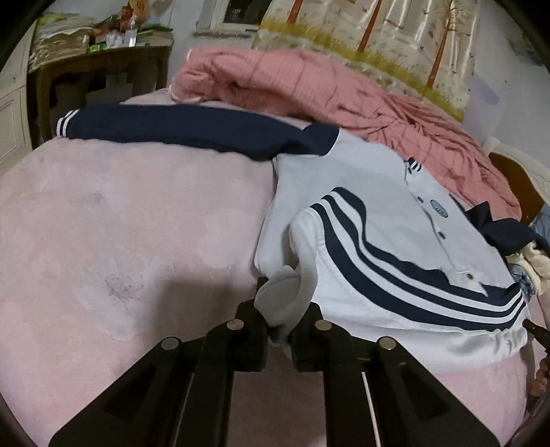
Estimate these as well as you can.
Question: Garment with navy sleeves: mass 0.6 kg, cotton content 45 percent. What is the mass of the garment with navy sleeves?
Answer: 0.6 kg

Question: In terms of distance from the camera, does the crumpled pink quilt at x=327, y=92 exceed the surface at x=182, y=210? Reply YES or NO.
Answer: YES.

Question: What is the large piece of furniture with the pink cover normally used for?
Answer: sleeping or resting

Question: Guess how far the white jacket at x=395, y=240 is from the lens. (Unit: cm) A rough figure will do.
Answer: 22

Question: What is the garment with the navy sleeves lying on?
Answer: a bed with a pink cover

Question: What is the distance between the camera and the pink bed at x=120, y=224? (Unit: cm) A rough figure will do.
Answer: 14

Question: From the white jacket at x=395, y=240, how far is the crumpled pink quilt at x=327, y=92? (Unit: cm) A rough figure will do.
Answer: 47

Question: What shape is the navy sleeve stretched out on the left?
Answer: It is long and narrow, like a flattened tube.

